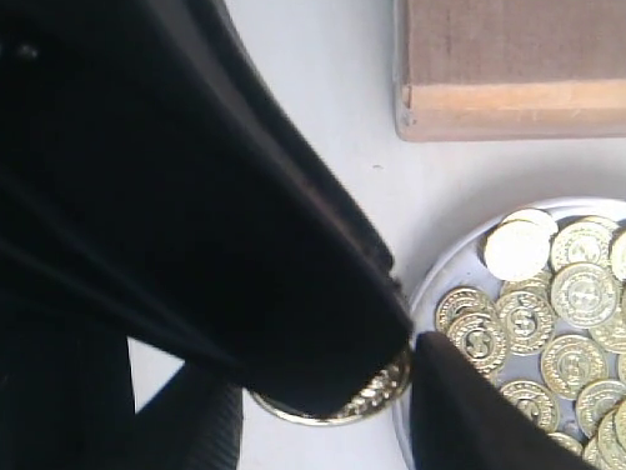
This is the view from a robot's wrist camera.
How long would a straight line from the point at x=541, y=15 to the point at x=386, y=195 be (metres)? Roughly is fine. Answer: Looks like 0.14 m.
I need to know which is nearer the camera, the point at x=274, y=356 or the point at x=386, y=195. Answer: The point at x=274, y=356 sits closer.
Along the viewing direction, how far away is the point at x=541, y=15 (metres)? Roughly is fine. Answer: I'd estimate 0.25 m.
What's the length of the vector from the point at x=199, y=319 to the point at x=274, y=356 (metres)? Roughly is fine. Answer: Best guess: 0.01 m.
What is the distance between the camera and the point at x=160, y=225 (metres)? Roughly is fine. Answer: It's about 0.07 m away.
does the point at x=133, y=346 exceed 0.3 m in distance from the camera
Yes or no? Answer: Yes.
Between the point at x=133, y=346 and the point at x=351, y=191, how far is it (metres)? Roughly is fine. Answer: Straight line: 0.16 m.
